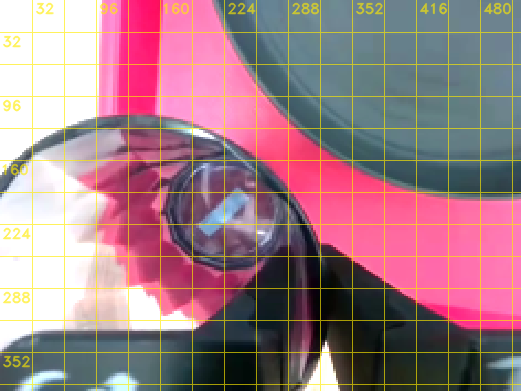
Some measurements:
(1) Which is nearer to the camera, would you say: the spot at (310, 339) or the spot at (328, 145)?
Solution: spot at (310, 339)
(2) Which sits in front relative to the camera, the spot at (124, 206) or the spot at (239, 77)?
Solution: spot at (124, 206)
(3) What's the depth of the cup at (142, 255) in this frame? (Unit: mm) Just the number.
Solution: 137
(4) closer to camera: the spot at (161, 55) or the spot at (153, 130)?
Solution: spot at (153, 130)
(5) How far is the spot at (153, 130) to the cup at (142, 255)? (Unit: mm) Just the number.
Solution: 65
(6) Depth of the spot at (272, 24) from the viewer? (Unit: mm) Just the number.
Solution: 166
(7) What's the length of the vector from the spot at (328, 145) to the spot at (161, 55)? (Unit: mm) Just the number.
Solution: 100
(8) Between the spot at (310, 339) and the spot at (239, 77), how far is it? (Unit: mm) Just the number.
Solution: 136
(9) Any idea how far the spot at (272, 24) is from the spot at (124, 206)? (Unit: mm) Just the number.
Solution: 108
